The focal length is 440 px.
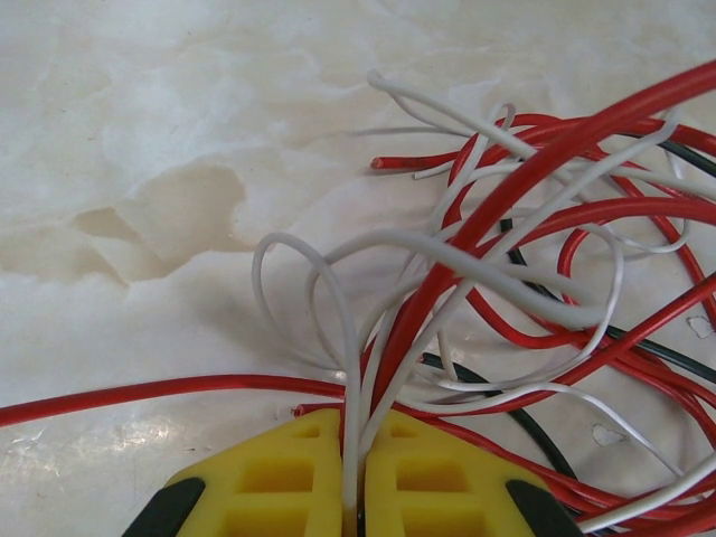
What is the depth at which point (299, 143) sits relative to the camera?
12.1 cm

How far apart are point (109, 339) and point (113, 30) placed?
8.3 centimetres

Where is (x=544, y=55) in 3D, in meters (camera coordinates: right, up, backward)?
(0.067, 0.075, -0.151)

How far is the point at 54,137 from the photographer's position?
0.350 feet

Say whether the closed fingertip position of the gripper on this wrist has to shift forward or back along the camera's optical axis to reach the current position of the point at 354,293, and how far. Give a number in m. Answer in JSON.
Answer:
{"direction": "forward", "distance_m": 0.020}

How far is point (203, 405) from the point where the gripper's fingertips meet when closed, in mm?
35

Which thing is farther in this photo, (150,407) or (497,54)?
(497,54)

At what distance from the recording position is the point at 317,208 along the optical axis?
118 mm

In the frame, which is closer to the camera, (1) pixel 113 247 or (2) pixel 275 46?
(1) pixel 113 247

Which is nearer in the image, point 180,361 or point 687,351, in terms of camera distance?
point 180,361

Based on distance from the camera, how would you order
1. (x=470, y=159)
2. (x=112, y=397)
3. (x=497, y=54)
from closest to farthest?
(x=112, y=397)
(x=470, y=159)
(x=497, y=54)

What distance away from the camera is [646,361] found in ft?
0.413

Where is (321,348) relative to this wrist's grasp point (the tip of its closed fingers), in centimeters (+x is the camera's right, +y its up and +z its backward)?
(-0.8, 1.5, -1.5)

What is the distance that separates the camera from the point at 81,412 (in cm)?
9.4

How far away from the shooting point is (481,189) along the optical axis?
0.129m

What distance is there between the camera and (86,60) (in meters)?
0.113

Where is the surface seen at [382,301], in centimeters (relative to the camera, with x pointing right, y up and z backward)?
(0.8, -0.7, -10.6)

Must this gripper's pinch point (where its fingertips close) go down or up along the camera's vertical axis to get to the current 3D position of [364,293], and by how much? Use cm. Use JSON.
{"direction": "up", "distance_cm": 2.9}

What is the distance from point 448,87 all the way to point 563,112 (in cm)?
4.2

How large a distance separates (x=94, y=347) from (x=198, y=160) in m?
0.052

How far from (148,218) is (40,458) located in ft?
0.185

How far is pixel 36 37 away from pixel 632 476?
19.6 cm

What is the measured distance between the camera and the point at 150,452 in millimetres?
95

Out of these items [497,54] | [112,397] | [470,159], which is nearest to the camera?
[112,397]

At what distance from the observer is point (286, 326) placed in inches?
4.27

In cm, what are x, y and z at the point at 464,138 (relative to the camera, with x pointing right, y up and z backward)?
(3.5, 4.1, -13.4)

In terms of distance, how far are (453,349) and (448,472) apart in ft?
0.175
